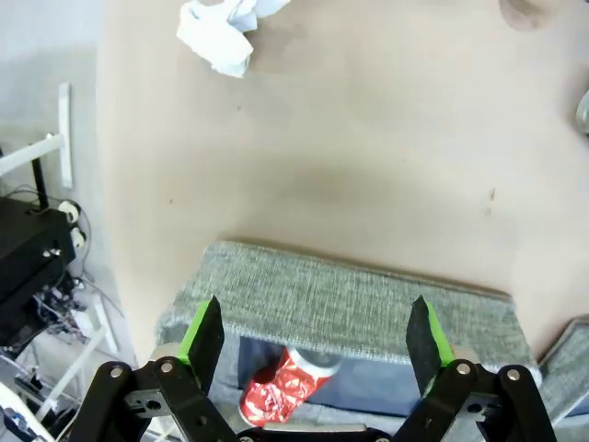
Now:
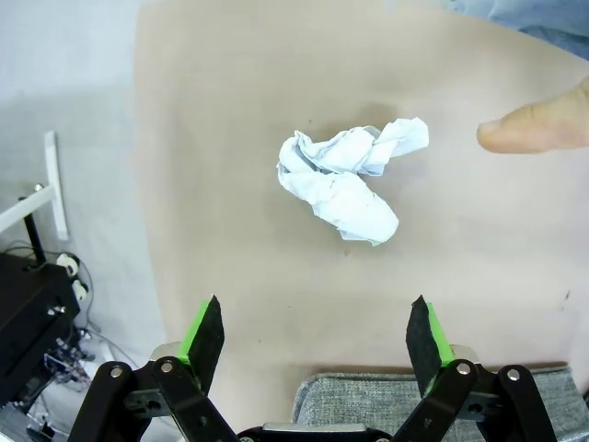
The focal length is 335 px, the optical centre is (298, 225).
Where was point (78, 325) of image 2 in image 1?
[73, 274]
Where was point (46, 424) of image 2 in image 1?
[35, 377]
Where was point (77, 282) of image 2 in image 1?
[76, 229]
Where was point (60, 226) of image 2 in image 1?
[65, 173]
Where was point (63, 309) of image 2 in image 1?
[58, 252]
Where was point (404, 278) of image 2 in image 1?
[292, 137]
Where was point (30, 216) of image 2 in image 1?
[38, 163]
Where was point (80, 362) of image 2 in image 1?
[72, 312]
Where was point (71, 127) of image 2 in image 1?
[84, 79]
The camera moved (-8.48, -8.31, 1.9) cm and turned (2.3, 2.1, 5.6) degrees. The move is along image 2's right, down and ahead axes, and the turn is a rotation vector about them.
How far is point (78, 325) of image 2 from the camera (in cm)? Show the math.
In image 1: (73, 274)
Lens distortion: too large to triangulate
Depth ≈ 151.6 cm
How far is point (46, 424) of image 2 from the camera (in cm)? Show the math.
In image 1: (35, 377)
Lens distortion: too large to triangulate
Depth ≈ 219.9 cm
